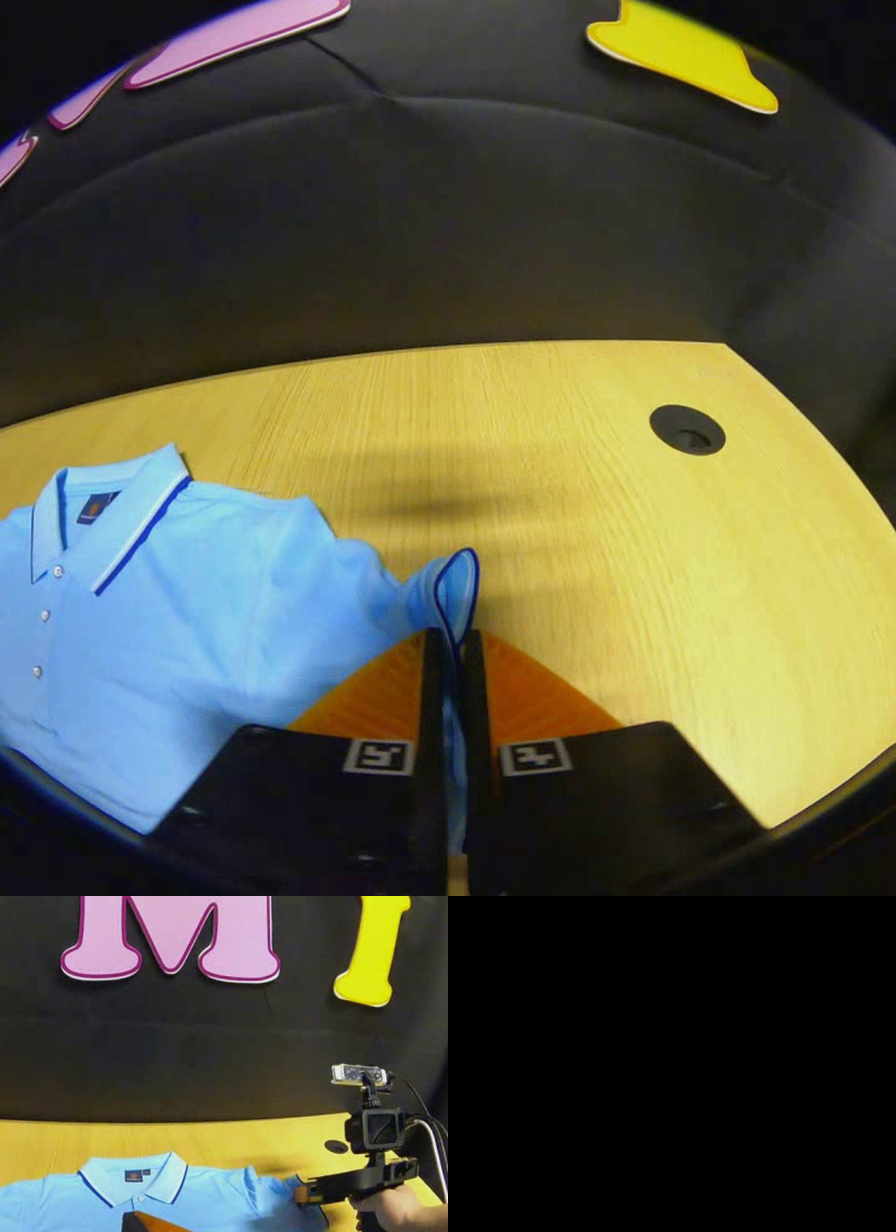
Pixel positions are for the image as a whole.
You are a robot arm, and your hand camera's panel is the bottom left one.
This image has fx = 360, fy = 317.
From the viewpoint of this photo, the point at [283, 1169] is 590 mm away.
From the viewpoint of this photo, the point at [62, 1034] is 496 mm away.
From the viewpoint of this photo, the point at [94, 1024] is 507 mm away.
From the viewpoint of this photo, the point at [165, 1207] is 445 mm away.
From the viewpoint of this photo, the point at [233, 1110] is 691 mm away.
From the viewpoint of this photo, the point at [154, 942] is 473 mm away.
